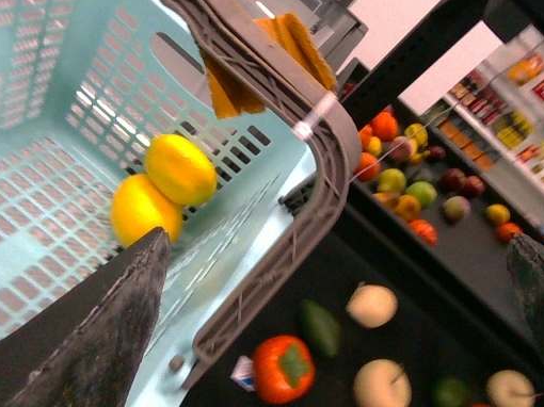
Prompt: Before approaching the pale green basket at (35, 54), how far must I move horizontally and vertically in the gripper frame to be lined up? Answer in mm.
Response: You'd move 244 millimetres to the left and 40 millimetres down.

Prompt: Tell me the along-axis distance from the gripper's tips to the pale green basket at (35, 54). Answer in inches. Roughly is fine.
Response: 11 inches forward.

